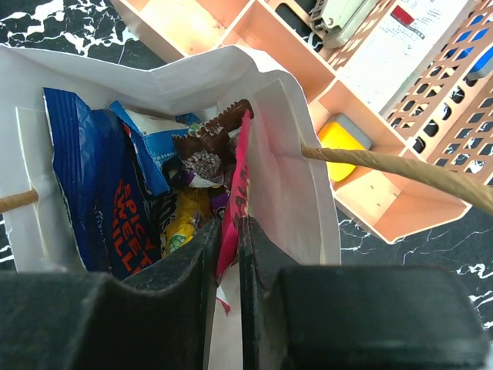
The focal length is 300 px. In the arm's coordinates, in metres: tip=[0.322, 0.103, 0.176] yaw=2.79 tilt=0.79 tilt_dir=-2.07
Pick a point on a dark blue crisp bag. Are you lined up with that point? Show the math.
Dark blue crisp bag: at (108, 200)
Going straight down, the gripper lands at: (230, 221)
Offset right in the picture: about -0.060 m
Offset up in the picture: about 0.009 m
Picture right, in the arm's axes = (cos(yaw), sin(yaw)) = (cos(2.79), sin(2.79)) = (-0.939, 0.344)
Picture up, in the arm's axes = (-sin(yaw), cos(yaw)) = (-0.344, -0.939)
Move = offset right * picture right + offset up * picture up = -0.060 * (-0.939, 0.344) + 0.009 * (-0.344, -0.939) = (0.053, -0.029) m
Target = tip + move = (0.322, 0.103) + (0.053, -0.029) = (0.375, 0.074) m
Length of the move = sqrt(0.053^2 + (-0.029)^2) = 0.060 m
Lined up (within 0.02 m)? 0.060 >= 0.02, so no
